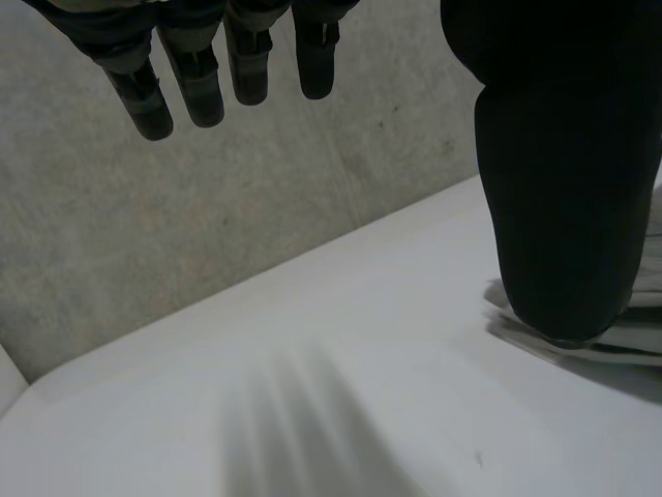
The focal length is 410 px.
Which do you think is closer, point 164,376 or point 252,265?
point 164,376

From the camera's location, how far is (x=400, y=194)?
28.75 inches

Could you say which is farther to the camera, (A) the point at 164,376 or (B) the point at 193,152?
(B) the point at 193,152

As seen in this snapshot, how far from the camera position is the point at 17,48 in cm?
52.8

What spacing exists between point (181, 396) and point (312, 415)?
0.151 m

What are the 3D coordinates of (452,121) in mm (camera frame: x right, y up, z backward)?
(219, 237, -737)

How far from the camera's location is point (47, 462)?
358 millimetres

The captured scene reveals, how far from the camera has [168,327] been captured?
1.915 ft

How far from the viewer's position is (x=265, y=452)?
0.933 ft

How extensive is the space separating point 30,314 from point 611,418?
69.5 cm

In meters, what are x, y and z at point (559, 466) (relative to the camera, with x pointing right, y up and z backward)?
(0.114, -0.108, -0.203)

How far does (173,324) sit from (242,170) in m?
0.256

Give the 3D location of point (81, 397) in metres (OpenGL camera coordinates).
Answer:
(-0.289, -0.167, -0.464)

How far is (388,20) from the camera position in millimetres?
669

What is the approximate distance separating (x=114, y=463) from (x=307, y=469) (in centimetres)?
17.2

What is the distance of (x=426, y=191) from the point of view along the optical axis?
2.438 feet

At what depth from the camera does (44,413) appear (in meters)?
0.460

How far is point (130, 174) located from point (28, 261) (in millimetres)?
188

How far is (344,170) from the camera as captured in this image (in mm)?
691

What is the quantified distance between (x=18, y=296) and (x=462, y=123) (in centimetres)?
77.1

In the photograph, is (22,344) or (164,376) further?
(22,344)
